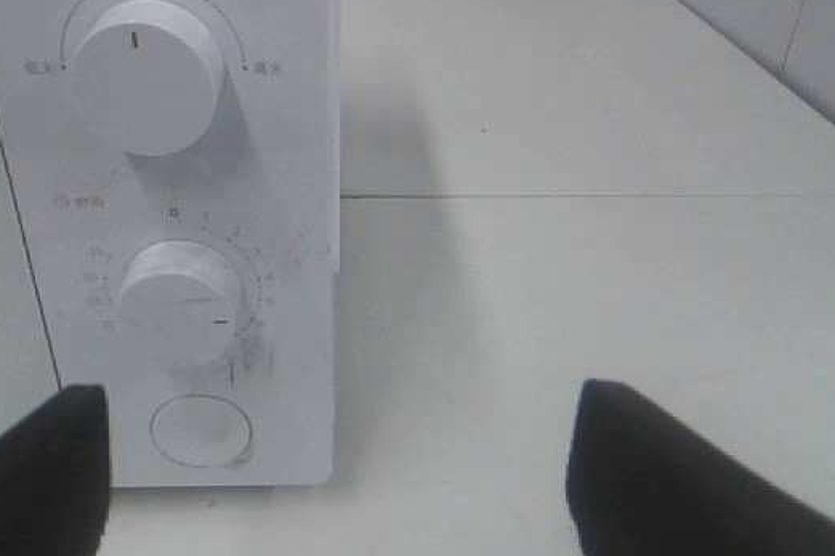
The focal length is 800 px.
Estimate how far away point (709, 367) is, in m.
0.400
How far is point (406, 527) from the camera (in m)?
0.311
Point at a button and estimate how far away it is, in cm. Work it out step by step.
Location: (204, 431)
Edge pixels: (151, 431), (250, 431)
Apparent size = 250 - 151 = 99 px
Actual size ≈ 3.6 cm
Depth = focal length · actual size / apparent size = 800 · 3.6 / 99 = 29.1 cm
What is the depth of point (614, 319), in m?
0.431
